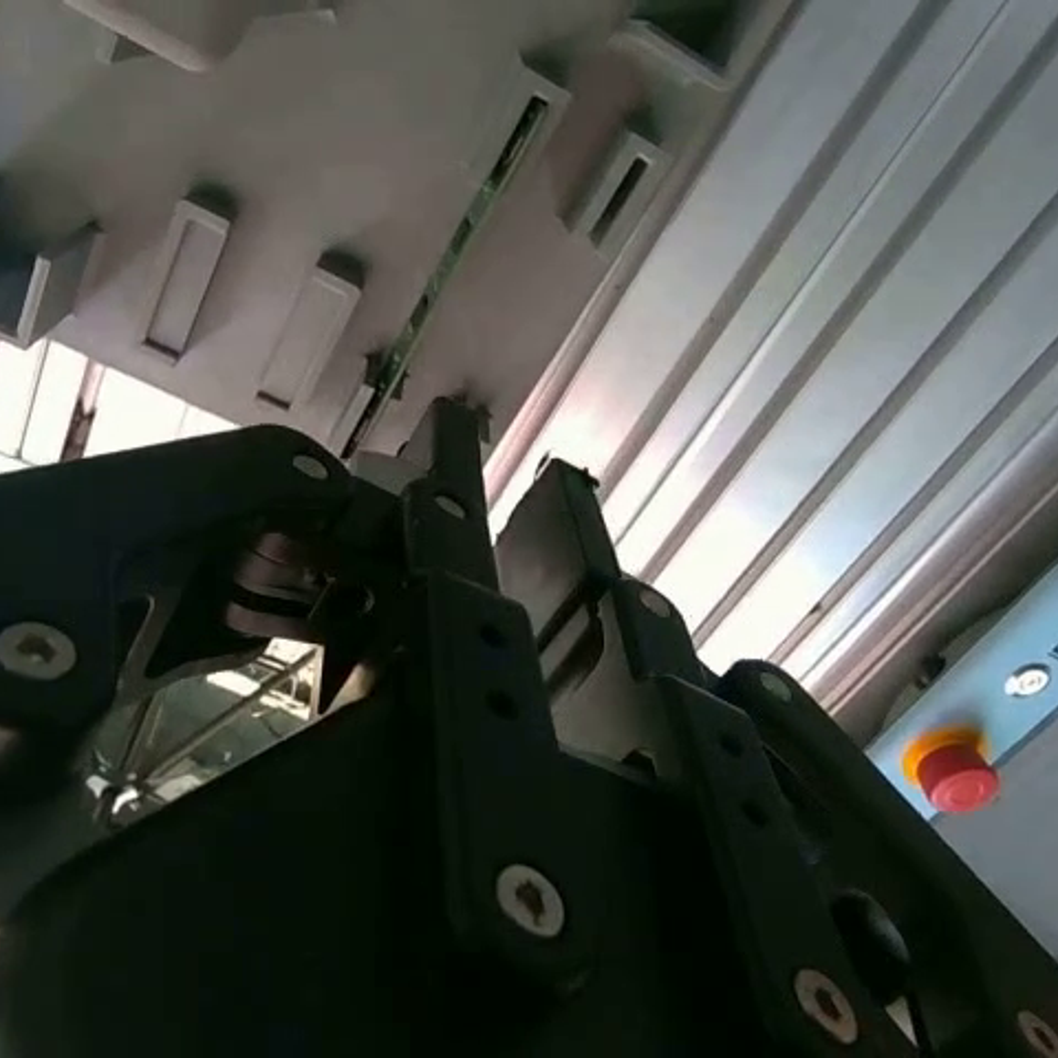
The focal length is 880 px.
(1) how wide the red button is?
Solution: 1.1 inches
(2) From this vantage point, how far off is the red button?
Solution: 14.1 inches
